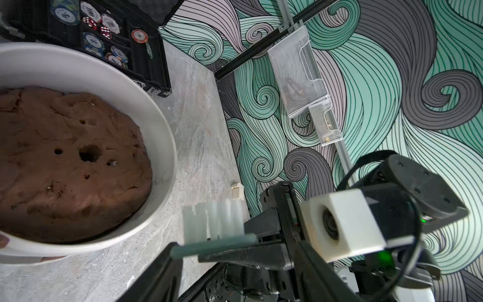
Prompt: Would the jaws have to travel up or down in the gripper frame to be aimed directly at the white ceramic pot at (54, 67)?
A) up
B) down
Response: A

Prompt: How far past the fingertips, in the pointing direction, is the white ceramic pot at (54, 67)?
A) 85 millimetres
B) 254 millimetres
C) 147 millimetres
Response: C

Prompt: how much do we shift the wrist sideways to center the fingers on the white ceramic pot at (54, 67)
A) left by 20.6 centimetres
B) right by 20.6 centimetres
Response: A

